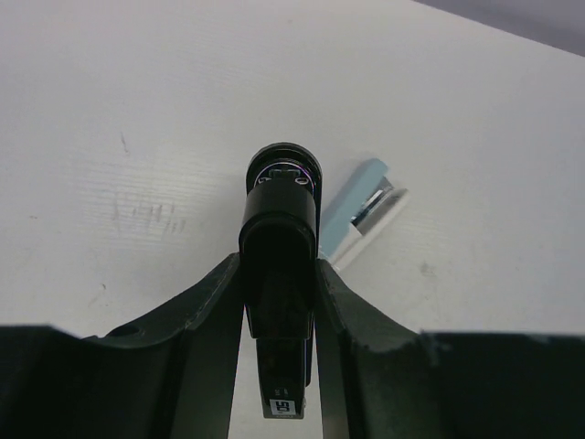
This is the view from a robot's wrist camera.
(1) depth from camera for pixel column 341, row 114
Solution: Approximately 32.7 centimetres.
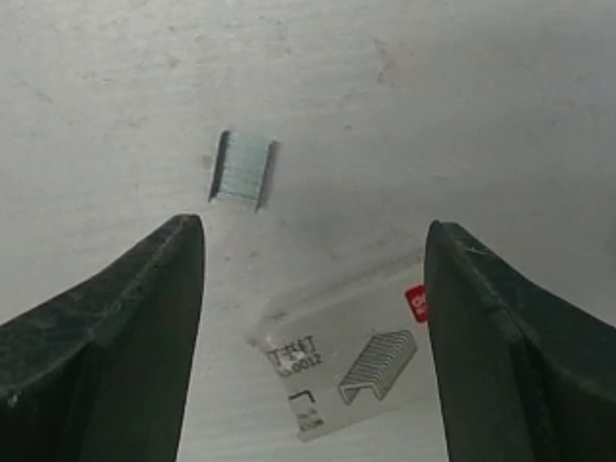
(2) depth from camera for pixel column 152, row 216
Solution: Approximately 20.1 centimetres.
